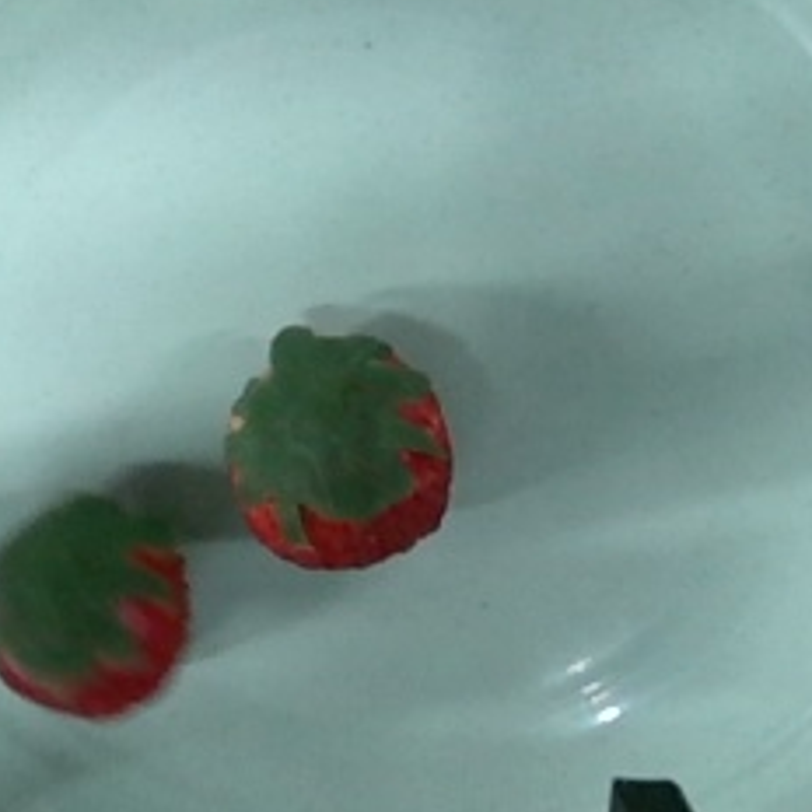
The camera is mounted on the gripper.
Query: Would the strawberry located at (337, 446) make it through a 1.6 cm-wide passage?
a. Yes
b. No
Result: b. No
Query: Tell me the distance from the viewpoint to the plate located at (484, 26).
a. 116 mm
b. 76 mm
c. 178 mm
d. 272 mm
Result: c. 178 mm
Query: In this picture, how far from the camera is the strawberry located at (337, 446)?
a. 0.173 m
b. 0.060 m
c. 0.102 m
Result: a. 0.173 m
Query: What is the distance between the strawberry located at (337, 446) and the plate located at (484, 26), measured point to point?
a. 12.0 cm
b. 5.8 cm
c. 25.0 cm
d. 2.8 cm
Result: b. 5.8 cm
